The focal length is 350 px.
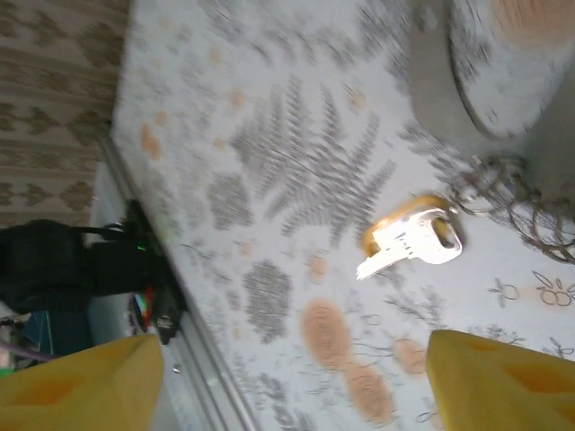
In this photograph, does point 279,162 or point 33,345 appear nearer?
point 279,162

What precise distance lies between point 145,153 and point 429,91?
0.383 metres

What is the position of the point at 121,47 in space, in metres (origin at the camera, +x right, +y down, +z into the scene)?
(-0.270, -0.270, 0.557)

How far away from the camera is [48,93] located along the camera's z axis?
1.776ft

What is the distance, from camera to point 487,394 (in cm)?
6.9

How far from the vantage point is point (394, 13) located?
0.173 meters

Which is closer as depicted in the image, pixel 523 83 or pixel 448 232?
pixel 523 83

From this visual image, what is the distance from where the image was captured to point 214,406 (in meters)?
0.315

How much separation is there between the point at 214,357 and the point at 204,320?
1.40 inches

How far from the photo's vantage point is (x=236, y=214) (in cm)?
28.5

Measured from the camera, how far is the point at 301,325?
0.749ft

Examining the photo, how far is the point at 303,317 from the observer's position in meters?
0.226

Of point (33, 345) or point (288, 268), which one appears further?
point (33, 345)

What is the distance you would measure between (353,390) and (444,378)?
0.123 m

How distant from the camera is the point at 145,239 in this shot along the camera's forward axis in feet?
1.404

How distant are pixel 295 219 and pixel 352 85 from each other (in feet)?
0.292

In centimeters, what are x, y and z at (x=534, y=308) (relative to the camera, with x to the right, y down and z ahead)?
(9.1, 3.5, 13.0)
